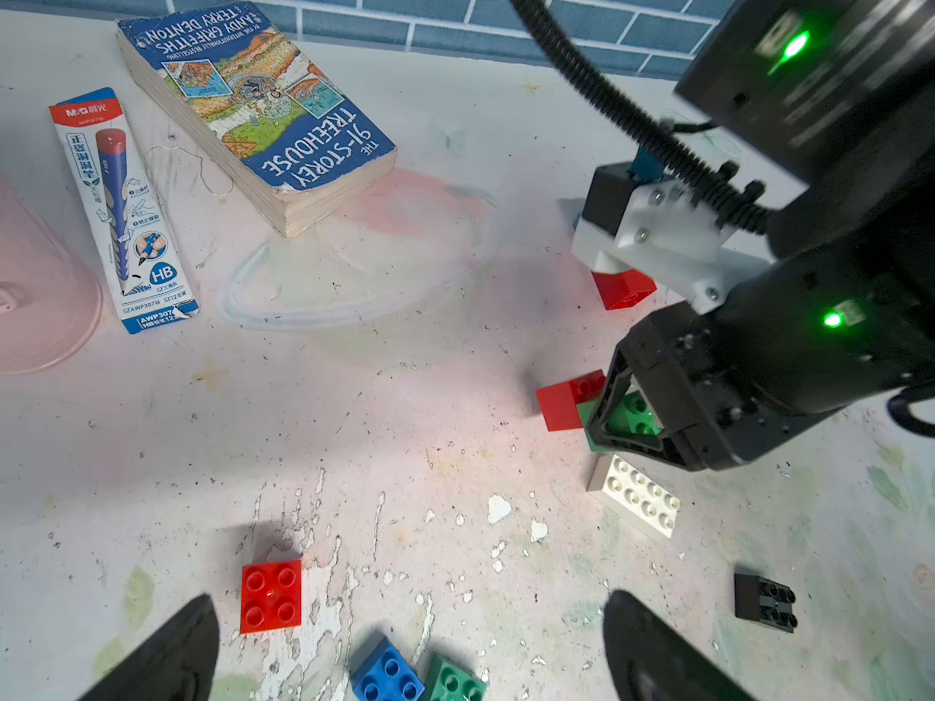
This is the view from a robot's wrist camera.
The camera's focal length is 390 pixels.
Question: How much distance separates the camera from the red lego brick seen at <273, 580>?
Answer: Roughly 21.8 centimetres

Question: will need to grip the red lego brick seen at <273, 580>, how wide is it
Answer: Roughly 3.2 centimetres

